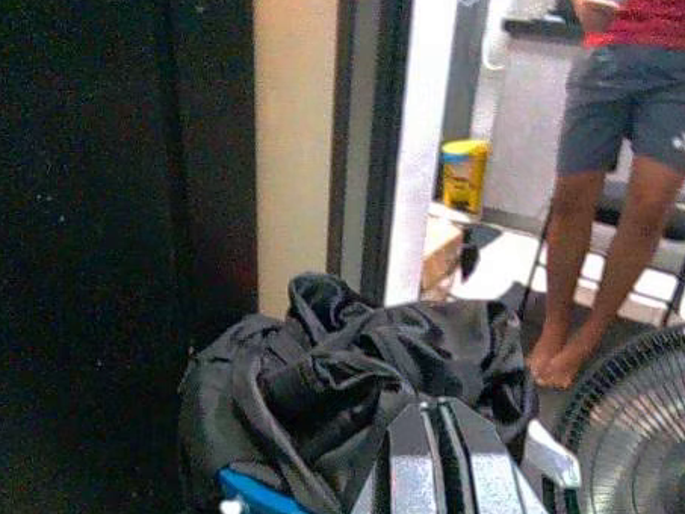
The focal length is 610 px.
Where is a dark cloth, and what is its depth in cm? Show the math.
Position in the image: (289, 402)
Edges: (182, 394), (535, 405)
Size in pixels = √((535 − 182)² + (405 − 394)²) = 353 px
Physical size ≈ 31.4 cm
Depth = focal length × physical size ÷ size in pixels = 610 × 31.4 ÷ 353 = 54.3 cm
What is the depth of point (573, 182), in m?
1.464
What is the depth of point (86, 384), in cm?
51.8
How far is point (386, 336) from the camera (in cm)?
53.2
